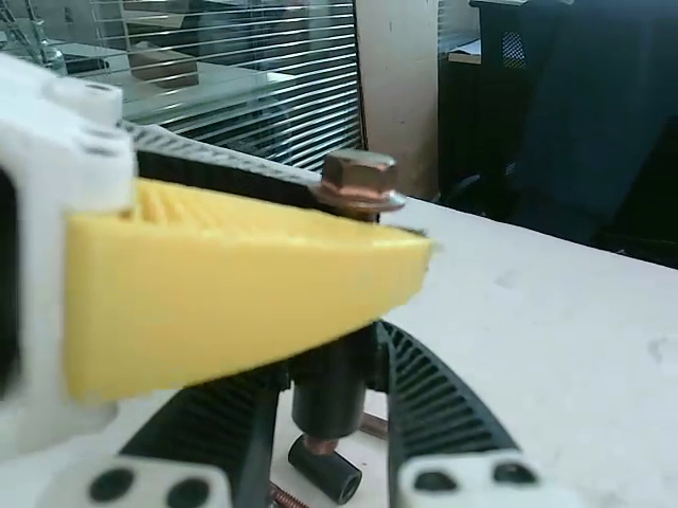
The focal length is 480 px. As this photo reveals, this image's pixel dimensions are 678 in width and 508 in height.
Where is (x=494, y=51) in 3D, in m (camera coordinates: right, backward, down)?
(0.212, -0.696, -0.295)

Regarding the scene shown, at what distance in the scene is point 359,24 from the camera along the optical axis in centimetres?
149.0

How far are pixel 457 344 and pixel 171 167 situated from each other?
0.949 feet

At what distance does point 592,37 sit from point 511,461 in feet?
1.95

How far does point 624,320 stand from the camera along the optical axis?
0.39m

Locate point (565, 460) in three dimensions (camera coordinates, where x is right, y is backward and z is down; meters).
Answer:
(0.123, -0.272, 0.117)

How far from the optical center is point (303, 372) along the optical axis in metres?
0.12

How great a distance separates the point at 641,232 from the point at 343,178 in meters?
0.70

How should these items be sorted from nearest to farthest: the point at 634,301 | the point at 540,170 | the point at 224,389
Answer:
the point at 224,389 → the point at 634,301 → the point at 540,170

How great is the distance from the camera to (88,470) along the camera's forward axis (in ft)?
0.24

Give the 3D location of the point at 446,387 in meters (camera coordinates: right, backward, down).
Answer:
(0.021, -0.100, 0.028)

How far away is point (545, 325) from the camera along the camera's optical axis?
0.38 metres

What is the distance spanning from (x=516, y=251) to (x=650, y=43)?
0.897 feet

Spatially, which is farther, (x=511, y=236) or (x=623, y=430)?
(x=511, y=236)

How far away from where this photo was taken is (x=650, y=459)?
27.4cm

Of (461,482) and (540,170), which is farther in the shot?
(540,170)

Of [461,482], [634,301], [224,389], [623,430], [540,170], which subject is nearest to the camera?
[461,482]

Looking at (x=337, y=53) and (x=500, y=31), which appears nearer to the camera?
(x=500, y=31)

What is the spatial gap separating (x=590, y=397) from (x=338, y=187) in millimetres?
283

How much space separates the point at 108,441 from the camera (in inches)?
10.16

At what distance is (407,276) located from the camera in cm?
10.5

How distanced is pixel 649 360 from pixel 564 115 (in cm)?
35.5

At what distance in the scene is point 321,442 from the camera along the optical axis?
0.13 metres
